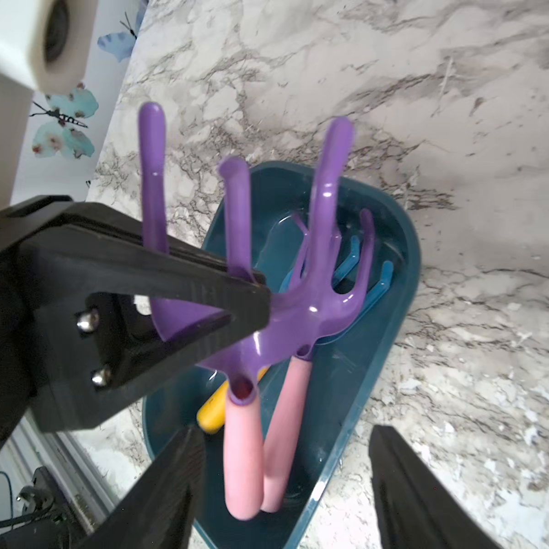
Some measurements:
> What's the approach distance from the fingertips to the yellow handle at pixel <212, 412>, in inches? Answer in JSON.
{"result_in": 5.1}
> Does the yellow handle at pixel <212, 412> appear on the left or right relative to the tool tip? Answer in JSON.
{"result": "left"}
